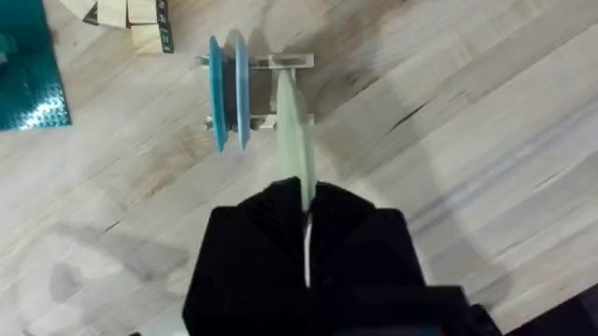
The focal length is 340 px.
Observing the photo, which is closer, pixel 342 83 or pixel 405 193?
pixel 342 83

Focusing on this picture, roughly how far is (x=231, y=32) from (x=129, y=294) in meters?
0.378

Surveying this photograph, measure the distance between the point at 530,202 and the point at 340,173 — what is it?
24.9cm

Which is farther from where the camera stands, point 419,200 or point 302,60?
point 419,200

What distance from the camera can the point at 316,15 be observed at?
388 mm

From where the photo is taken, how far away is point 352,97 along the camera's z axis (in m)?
0.410

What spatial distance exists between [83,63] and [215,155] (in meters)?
0.185

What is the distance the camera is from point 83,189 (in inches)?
17.20

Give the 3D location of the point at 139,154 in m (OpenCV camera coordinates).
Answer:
(-0.204, -0.011, 0.426)

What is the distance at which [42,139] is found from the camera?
16.61 inches

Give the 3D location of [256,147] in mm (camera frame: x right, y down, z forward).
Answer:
(-58, -20, 424)

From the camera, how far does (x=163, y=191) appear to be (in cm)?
43.7

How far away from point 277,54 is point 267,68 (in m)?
0.021

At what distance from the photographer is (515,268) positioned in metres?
0.463

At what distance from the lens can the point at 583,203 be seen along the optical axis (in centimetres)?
44.1

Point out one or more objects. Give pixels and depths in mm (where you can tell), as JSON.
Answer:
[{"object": "rack", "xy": [279, 63]}, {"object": "blue plates", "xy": [242, 91], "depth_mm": 326}, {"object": "cream plate", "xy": [294, 140]}]

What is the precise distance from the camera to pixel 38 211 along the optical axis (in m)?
0.444

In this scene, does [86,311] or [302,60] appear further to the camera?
[86,311]
